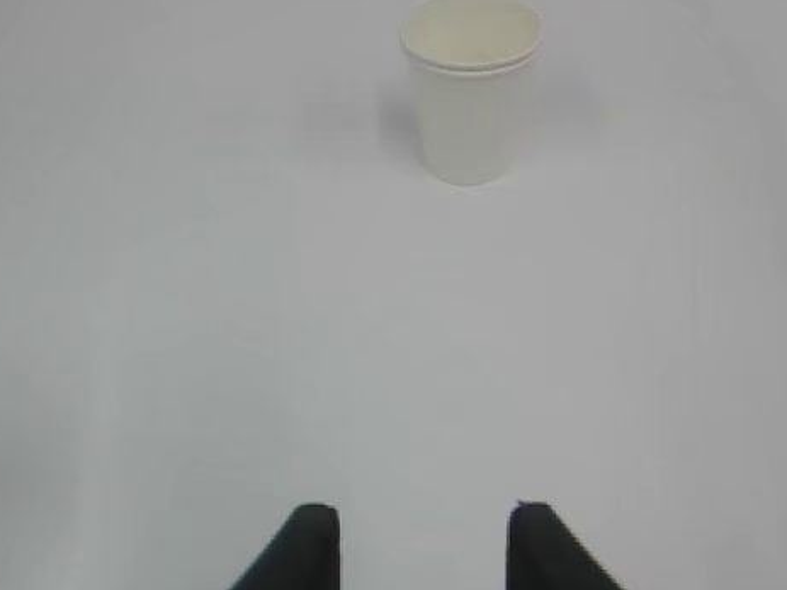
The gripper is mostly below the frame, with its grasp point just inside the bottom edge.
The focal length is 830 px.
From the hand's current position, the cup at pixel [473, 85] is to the right.
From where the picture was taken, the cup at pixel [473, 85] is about 43.0 cm away.
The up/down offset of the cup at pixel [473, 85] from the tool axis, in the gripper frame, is 4.3 cm up.
